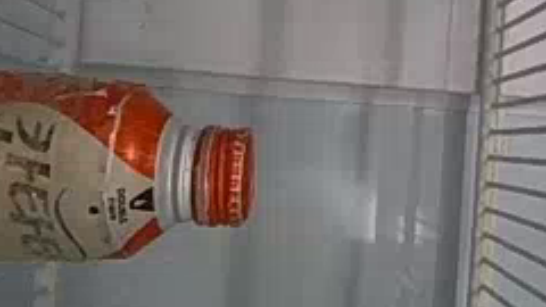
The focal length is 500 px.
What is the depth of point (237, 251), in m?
0.35
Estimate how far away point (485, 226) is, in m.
0.33
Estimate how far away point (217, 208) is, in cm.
17.9
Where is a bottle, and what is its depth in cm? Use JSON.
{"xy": [69, 169], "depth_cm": 15.6}
